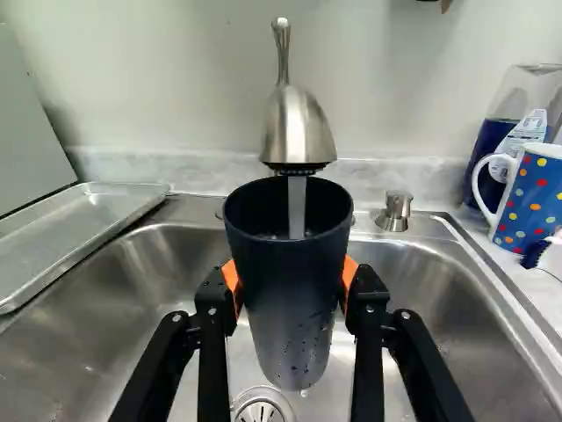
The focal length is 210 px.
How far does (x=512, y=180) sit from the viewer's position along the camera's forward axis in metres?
0.28

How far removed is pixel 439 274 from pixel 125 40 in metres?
0.67

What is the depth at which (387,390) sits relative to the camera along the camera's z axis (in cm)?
32.6

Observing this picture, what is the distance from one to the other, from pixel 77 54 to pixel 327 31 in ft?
1.58

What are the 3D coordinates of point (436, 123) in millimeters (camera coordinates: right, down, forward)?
(269, -172, 378)

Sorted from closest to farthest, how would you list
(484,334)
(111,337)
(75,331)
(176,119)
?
1. (484,334)
2. (75,331)
3. (111,337)
4. (176,119)

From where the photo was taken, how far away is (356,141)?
0.41 m

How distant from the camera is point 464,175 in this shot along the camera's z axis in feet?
1.28

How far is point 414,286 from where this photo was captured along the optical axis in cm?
33.6

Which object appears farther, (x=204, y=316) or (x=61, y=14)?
(x=61, y=14)

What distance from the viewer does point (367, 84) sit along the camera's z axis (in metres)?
0.36

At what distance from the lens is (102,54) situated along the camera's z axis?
1.275 ft

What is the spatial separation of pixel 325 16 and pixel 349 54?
0.213 feet

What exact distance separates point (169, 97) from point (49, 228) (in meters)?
0.34

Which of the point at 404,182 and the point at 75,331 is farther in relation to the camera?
the point at 404,182

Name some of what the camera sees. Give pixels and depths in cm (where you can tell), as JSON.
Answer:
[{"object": "metal tray", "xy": [80, 224], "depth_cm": 38.8}, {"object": "dark cup", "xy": [291, 300]}, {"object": "sink basin", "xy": [159, 291], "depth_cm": 41.4}, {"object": "small metal knob", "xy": [397, 212], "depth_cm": 34.3}, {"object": "faucet", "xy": [298, 132], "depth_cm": 12.8}, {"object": "dotted blue mug", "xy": [531, 198]}]

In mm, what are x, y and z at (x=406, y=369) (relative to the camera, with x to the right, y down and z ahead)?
(61, 79, 107)

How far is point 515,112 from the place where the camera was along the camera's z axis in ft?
1.05
